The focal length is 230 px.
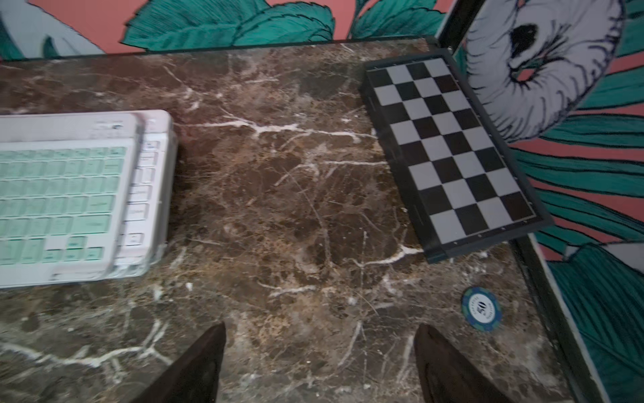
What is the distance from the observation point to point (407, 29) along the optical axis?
0.41 meters

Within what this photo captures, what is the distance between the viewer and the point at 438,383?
0.08 metres

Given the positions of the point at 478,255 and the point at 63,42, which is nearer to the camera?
the point at 478,255

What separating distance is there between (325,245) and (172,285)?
0.16 meters

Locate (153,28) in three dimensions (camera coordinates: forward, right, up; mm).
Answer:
(344, -252, 255)

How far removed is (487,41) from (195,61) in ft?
1.51

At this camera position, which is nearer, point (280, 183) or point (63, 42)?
point (280, 183)

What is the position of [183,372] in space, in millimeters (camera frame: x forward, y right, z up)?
(68, -40, -46)

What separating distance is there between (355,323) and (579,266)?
0.29 m

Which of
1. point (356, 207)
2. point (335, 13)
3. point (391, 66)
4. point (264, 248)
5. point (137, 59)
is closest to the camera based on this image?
point (264, 248)

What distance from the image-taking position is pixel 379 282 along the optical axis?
0.24 metres

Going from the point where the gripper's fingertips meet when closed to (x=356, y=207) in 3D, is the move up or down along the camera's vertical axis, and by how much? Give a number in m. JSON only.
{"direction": "up", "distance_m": 0.050}

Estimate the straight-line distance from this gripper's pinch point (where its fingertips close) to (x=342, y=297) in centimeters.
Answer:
14.9

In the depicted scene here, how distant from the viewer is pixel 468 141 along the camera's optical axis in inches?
10.59

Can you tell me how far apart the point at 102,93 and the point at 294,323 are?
0.38 metres

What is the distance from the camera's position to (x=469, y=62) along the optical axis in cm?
39.8

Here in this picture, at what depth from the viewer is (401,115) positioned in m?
0.28

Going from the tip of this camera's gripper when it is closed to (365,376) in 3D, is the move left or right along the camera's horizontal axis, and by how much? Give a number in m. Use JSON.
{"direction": "right", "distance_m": 0.044}

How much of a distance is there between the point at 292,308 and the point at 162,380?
17.5 cm

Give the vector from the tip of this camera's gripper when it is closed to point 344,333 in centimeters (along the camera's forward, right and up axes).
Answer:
(13.1, 2.6, -6.7)

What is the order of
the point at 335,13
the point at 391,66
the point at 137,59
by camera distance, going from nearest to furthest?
the point at 391,66
the point at 137,59
the point at 335,13

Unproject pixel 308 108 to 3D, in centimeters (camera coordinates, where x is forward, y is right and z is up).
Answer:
(32.1, -1.5, 13.0)

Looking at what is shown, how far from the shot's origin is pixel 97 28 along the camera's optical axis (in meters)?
0.33

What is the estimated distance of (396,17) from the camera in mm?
390

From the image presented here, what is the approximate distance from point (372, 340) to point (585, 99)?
13.62 inches

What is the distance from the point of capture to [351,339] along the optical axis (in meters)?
0.23

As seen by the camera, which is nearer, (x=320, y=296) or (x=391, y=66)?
(x=320, y=296)
